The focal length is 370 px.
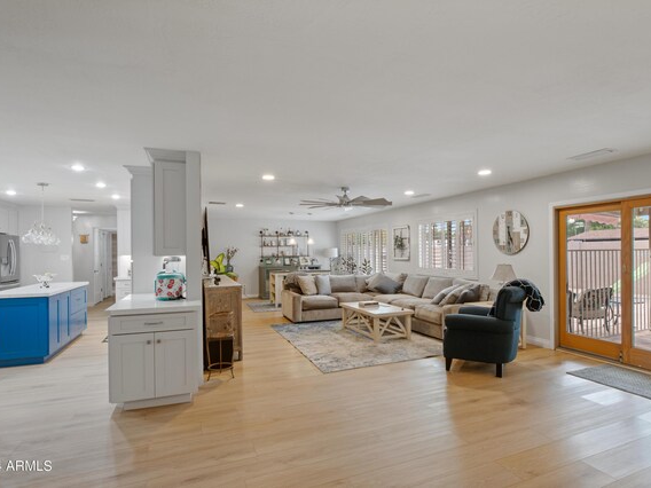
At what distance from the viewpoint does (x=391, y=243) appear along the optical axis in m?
9.05

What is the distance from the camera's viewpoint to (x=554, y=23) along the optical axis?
1.67 meters

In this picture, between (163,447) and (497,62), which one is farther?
(163,447)

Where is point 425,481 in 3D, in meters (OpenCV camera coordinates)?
(0.61, 1.44, 2.20)

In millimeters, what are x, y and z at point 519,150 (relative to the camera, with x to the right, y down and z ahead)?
(2053, -986, 3810)

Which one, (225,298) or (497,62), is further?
(225,298)

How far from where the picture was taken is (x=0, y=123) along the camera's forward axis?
2.98m

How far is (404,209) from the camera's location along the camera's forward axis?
852 centimetres

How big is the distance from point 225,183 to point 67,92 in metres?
3.18

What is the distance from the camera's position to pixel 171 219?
12.7 ft

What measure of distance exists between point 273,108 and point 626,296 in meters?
4.60

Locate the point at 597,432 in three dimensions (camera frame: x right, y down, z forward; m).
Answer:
(2.09, 1.44, 2.75)

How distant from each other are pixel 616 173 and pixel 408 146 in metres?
2.69

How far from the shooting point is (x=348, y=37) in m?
1.80

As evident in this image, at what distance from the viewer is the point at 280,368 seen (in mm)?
4418

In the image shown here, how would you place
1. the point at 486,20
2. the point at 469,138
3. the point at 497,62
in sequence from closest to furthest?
1. the point at 486,20
2. the point at 497,62
3. the point at 469,138

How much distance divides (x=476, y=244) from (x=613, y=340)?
95.7 inches

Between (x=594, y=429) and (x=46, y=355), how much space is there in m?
5.90

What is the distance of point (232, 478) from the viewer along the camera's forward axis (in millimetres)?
2282

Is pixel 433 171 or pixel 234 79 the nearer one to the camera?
pixel 234 79

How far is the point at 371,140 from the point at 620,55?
1937 mm

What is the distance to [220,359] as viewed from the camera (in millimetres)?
4268

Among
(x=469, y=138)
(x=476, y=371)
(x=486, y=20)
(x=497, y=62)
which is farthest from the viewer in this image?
(x=476, y=371)
